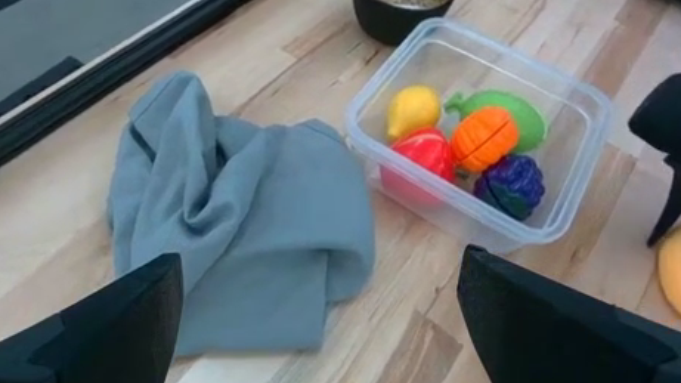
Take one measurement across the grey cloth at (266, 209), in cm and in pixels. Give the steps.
Actual size ≈ 18.3 cm
Edge pixels: (110, 217), (370, 205)
Size in pixels = √((370 - 110)² + (217 - 205)²) = 260 px
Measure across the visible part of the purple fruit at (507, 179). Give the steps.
Actual size ≈ 4.3 cm
Edge pixels: (488, 169), (541, 198)
Size in pixels = √((541 - 488)² + (198 - 169)²) = 60 px
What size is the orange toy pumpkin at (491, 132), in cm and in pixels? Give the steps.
Actual size ≈ 5.2 cm
Edge pixels: (455, 156), (512, 119)
Size in pixels = √((512 - 455)² + (156 - 119)²) = 68 px
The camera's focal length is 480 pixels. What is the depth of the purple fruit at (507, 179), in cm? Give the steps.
Distance = focal length × actual size / size in pixels = 480 × 4.3 / 60 = 34.4 cm
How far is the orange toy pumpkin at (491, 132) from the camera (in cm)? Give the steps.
Distance = focal length × actual size / size in pixels = 480 × 5.2 / 68 = 36.7 cm
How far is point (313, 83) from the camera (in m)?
0.459
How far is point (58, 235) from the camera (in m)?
0.354
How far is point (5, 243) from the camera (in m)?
0.347
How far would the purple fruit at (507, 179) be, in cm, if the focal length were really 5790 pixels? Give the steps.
Distance = focal length × actual size / size in pixels = 5790 × 4.3 / 60 = 414.9 cm
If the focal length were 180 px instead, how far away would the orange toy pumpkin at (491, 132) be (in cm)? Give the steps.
Distance = focal length × actual size / size in pixels = 180 × 5.2 / 68 = 13.8 cm
